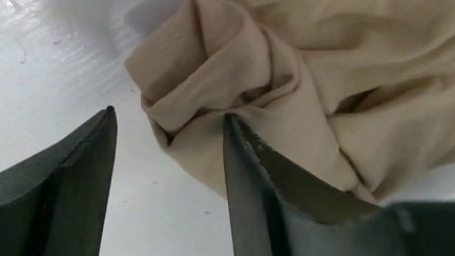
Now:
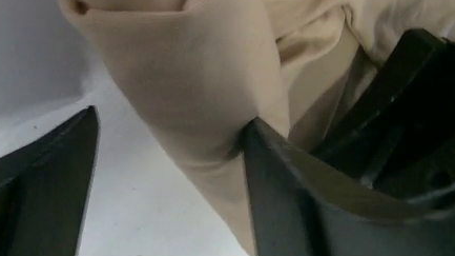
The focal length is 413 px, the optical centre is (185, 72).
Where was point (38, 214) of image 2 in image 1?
on the gripper
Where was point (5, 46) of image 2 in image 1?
[116, 21]
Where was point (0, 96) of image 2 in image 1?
[107, 61]
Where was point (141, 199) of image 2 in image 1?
hidden
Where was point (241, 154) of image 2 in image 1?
moved
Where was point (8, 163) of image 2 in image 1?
on the gripper
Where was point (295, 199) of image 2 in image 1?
on the gripper
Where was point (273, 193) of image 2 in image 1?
on the gripper
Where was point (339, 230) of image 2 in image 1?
on the gripper
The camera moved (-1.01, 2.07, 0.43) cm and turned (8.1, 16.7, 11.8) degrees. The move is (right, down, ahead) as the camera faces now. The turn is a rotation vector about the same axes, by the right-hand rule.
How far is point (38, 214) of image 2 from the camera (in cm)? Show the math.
In image 1: it moves with the camera, so can't triangulate
Depth ≈ 9.1 cm
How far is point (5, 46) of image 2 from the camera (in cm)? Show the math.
In image 1: (116, 21)
Lens distortion: small
Without the rotation = (116, 21) rotated by (-8.1, -16.7, -11.8) degrees = (-21, 107)
Parallax in y = 107 - 46 = 61 px
Pixels from centre = 107 - 72 = 35 px
Depth = (focal length · move down - pixels from centre · move ahead) / parallax = (413 · 2.07 - 35 · 0.43) / 61 = (854.91 - 15.05) / 61 = 839.86 / 61 = 13.8 cm
